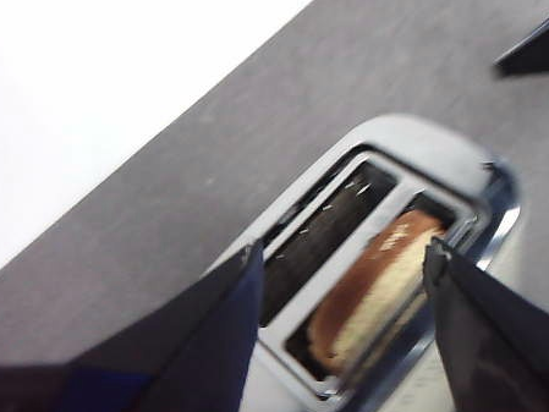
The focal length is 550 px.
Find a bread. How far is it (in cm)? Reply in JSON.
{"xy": [375, 285], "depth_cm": 30.7}
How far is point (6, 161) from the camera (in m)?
0.612
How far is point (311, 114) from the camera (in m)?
0.714
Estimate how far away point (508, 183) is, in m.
0.383
